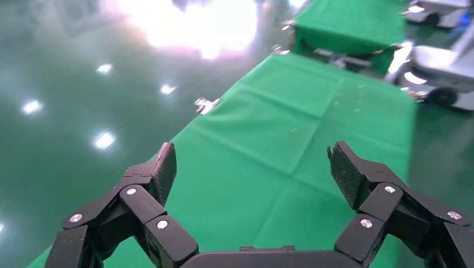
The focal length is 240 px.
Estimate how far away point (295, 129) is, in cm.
73.9
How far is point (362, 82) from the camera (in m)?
0.959
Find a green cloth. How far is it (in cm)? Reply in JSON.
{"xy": [354, 27], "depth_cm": 136.5}
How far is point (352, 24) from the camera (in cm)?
138.9
